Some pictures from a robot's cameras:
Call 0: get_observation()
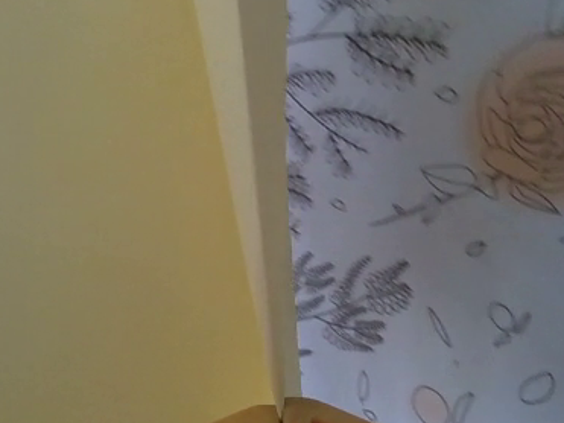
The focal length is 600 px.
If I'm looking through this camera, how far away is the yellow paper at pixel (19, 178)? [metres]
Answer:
0.13 m
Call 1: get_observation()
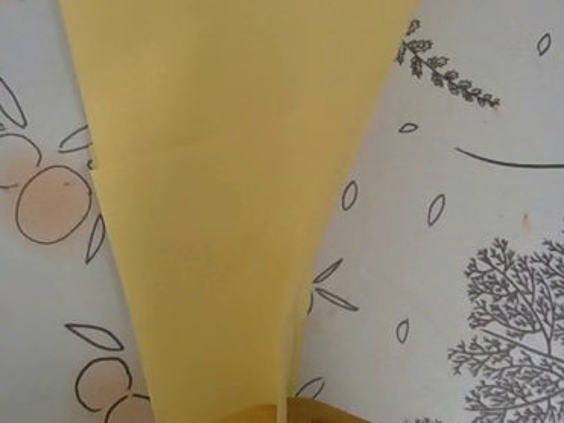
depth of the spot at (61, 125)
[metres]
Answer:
0.10 m
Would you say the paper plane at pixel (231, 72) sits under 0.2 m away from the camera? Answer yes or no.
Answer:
yes
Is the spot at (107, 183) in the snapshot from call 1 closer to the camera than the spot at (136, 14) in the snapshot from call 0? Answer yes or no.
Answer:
yes
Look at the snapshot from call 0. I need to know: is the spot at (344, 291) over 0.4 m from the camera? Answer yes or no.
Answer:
no
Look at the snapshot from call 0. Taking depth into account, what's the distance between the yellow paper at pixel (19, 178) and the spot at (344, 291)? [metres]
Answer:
0.08 m
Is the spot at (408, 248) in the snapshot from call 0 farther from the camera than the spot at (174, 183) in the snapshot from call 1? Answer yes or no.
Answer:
yes
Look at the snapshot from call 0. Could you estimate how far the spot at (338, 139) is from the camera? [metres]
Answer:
0.14 m
